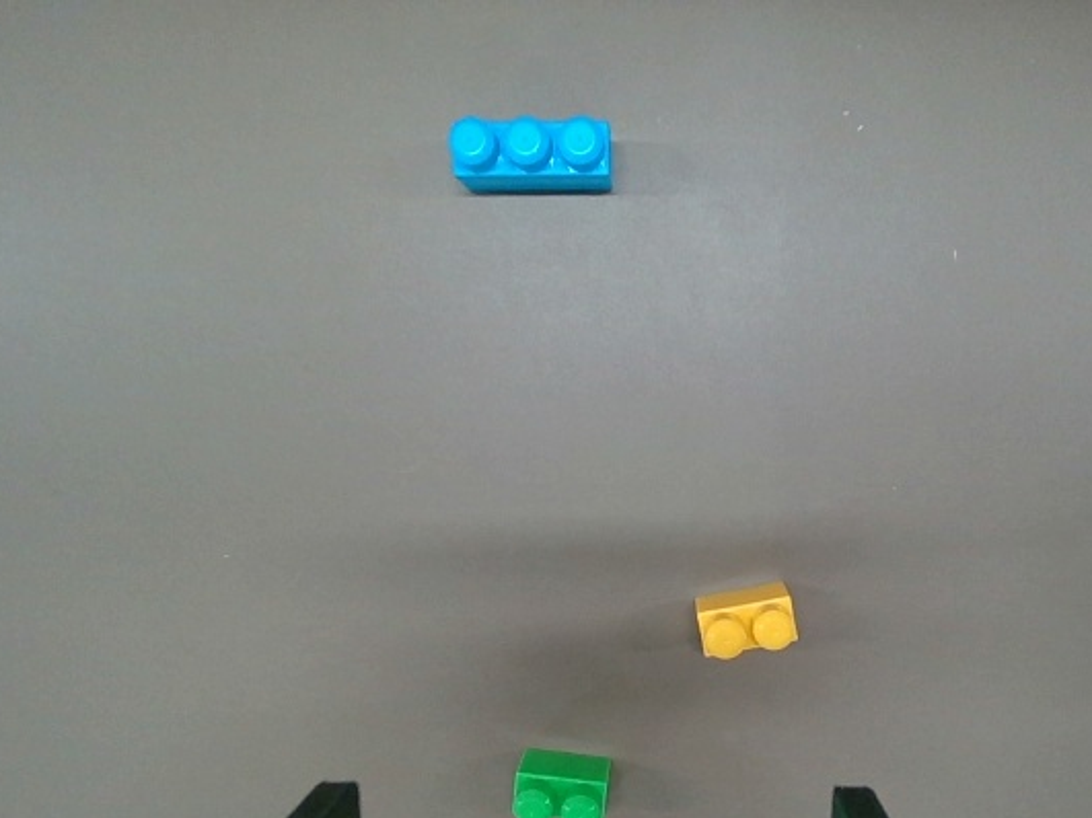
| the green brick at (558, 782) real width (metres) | 0.043 |
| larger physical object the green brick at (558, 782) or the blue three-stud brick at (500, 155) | blue three-stud brick |
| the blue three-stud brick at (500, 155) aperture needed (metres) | 0.046 |
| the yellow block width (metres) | 0.039 |
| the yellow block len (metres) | 0.059 |
